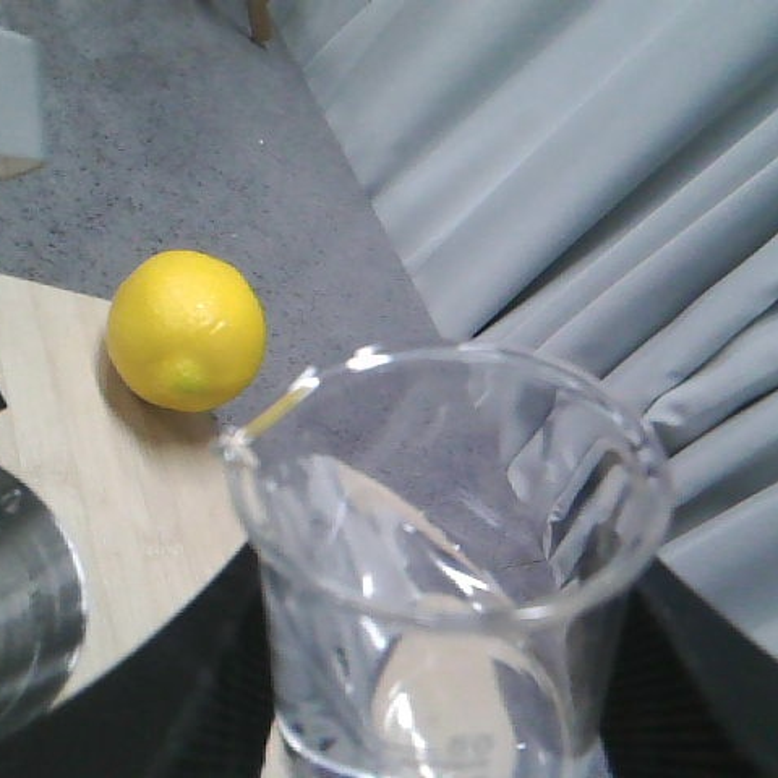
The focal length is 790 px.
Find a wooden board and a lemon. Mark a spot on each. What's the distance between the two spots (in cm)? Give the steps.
Wooden board: pixel (127, 470), depth ≈ 32.4 cm
Lemon: pixel (185, 339), depth ≈ 31.6 cm
Gap in the image plane ≈ 5.9 cm
Depth gap = 32.4 - 31.6 = 0.8 cm
Straight-line distance = √(gap in the image plane² + depth gap²) = √(5.9² + 0.8²) = 6.0 cm
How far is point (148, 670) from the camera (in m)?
0.079
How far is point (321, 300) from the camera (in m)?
0.577
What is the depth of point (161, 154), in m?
0.530
